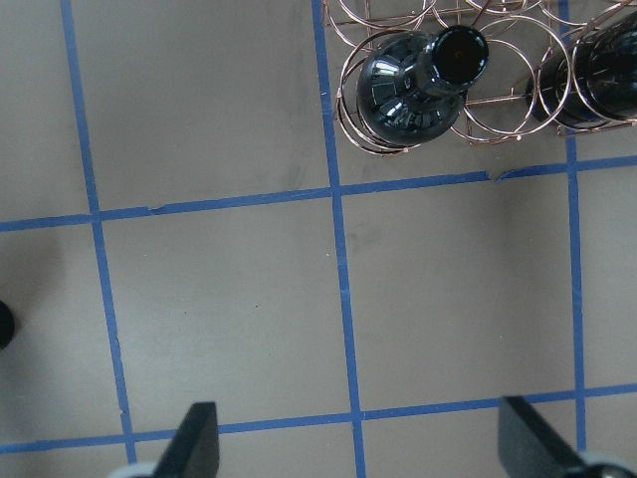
Question: Estimate the left/right move needed to align the gripper with the bottle at (436, 70).
a) left 4.0cm
b) right 4.0cm
Answer: b

Question: How far does the TCP still need to travel forward to reach the level of the bottle at (436, 70)?
a) 6.1cm
b) 12.3cm
Answer: a

Question: Which one, up or down in the camera frame, makes the tool point straight at the bottle at (436, 70)?
a) down
b) up
Answer: b

